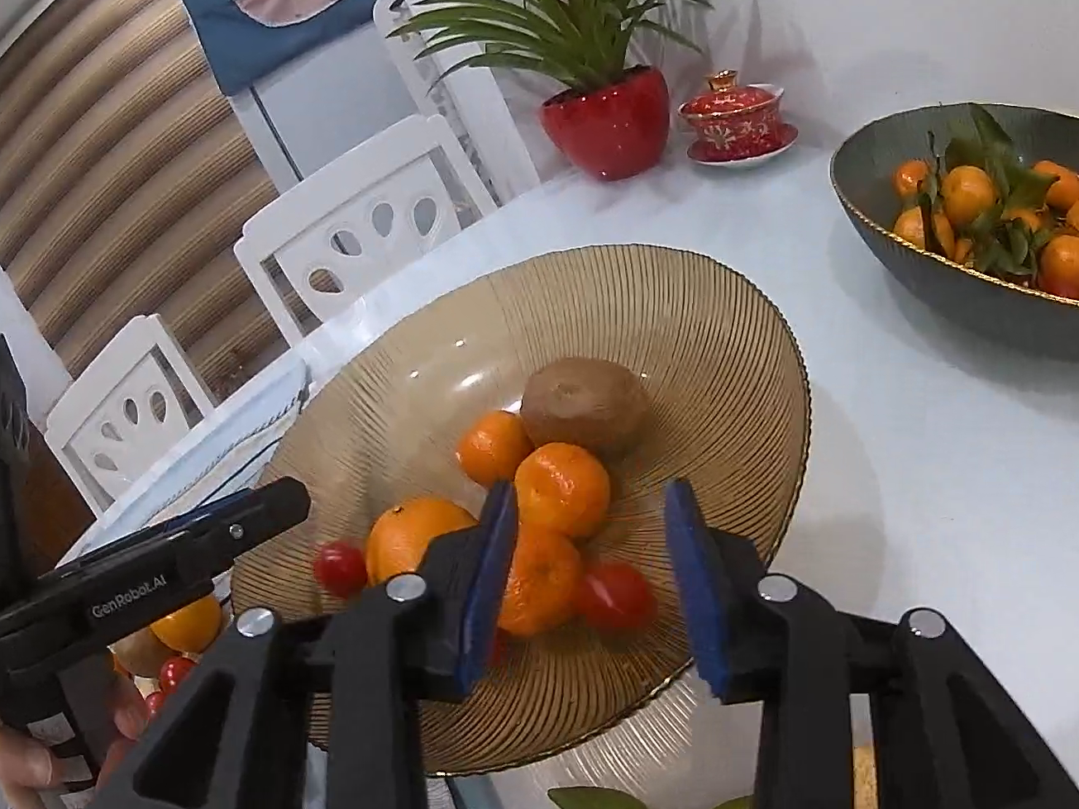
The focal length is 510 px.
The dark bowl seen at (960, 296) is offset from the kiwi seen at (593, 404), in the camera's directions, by 15.8cm right, 4.7cm up and 5.4cm back.
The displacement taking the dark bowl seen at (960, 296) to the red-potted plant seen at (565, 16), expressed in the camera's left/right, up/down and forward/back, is 18.3cm left, 33.3cm up and 26.3cm forward.
